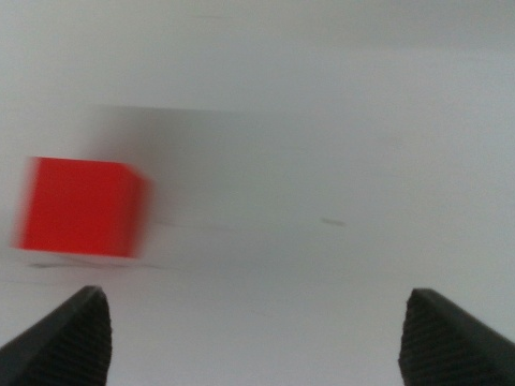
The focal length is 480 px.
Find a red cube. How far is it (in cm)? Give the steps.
Location: (85, 209)
Endpoints: (80, 254), (88, 161)
Apparent span = √((88 - 80)² + (254 - 161)²) = 93 px
Real span ≈ 4.6 cm
Distance = focal length × real span / apparent span = 480 × 4.6 / 93 = 23.7 cm
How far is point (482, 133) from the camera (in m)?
0.30
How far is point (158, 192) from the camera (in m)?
0.31
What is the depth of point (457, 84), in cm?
30.4
